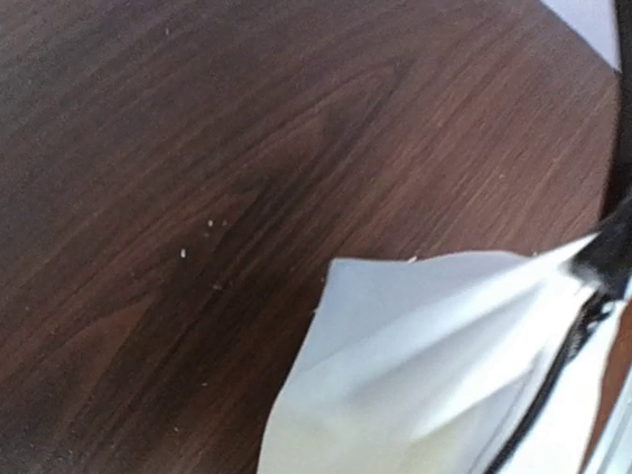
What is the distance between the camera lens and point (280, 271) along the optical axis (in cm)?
22.9

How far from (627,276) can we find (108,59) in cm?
30.0

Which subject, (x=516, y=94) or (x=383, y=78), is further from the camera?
(x=516, y=94)

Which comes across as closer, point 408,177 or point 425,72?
point 408,177

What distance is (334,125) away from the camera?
0.883 feet

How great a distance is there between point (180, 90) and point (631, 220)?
25.1 cm

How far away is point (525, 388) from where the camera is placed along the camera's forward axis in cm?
8.0

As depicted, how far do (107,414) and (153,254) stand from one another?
0.278 feet

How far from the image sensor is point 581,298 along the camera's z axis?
8.2 cm

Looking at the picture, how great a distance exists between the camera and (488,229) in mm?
266

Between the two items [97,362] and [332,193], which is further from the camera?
[332,193]

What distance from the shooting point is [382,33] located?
0.311 metres

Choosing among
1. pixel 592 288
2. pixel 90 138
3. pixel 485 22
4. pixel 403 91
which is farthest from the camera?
pixel 485 22

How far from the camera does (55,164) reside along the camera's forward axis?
0.224m

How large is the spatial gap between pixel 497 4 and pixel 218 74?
288mm

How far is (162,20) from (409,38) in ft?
0.608

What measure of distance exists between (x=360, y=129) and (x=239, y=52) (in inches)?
3.84

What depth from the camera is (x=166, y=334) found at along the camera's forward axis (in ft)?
0.673

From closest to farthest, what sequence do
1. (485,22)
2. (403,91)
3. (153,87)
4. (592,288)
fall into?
(592,288) → (153,87) → (403,91) → (485,22)

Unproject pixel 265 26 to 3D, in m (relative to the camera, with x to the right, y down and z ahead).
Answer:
(-0.037, -0.151, 0.289)

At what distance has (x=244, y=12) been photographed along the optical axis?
29.1cm

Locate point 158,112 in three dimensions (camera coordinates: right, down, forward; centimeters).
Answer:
(-9.5, -7.6, 24.8)

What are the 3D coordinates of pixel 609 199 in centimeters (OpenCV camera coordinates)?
(6.3, -0.9, 8.0)
